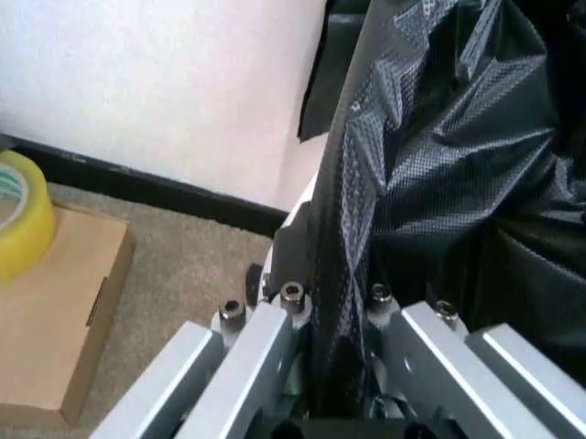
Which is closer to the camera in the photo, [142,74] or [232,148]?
[142,74]

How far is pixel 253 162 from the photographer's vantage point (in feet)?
1.474

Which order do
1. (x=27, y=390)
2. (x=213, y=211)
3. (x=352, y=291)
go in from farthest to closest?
(x=213, y=211) > (x=27, y=390) > (x=352, y=291)

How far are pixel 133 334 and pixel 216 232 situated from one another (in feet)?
0.578

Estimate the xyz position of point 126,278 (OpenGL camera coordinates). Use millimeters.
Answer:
(-237, -61, -423)

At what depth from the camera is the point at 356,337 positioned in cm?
8.5

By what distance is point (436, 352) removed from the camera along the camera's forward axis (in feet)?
0.225

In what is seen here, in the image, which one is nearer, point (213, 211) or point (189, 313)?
point (189, 313)

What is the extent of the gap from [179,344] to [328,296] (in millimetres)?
42

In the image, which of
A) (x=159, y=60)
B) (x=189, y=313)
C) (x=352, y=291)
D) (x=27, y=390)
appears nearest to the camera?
(x=352, y=291)

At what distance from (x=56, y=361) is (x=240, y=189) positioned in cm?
28.3

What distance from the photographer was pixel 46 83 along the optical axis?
366mm

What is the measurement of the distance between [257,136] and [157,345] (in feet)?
0.828

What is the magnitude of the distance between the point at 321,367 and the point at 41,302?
1.188 ft

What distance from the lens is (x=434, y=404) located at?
0.070 meters

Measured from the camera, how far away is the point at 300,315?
9.3cm

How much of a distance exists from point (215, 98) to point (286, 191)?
0.159m

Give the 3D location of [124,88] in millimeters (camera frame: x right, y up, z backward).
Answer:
(-212, 127, -371)

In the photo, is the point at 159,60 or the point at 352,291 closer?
the point at 352,291

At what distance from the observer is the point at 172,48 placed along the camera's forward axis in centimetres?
34.5

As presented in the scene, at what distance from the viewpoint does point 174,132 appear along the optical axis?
0.413 metres

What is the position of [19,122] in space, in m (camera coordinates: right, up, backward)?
(-0.372, 0.102, -0.401)

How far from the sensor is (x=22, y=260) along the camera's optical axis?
1.043ft
